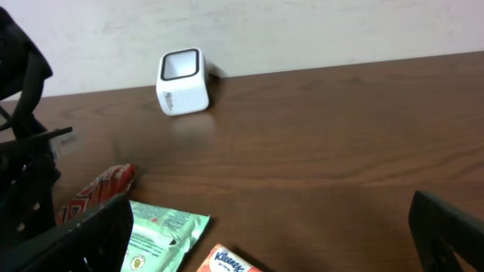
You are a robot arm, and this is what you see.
Should the hand be moved left or right to match up with the teal packet located at column 167, row 228?
Left.
What up/down adjustment of the end effector, in its own frame, centers it on the teal packet located at column 167, row 228? No need to be exact.
Down by 14 cm.
Forward distance along the tool axis, fingertips to the teal packet located at column 167, row 228? No need to be exact.
12 cm.
